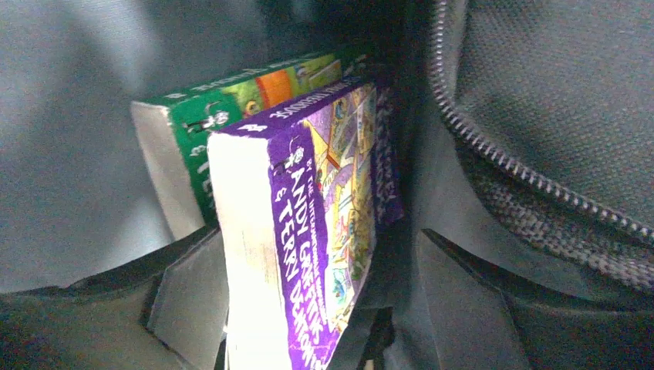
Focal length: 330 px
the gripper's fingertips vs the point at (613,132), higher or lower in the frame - Lower.
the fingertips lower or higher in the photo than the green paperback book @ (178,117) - Lower.
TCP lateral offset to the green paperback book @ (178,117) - 5.7 cm left.
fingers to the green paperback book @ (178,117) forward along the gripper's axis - 1.6 cm.
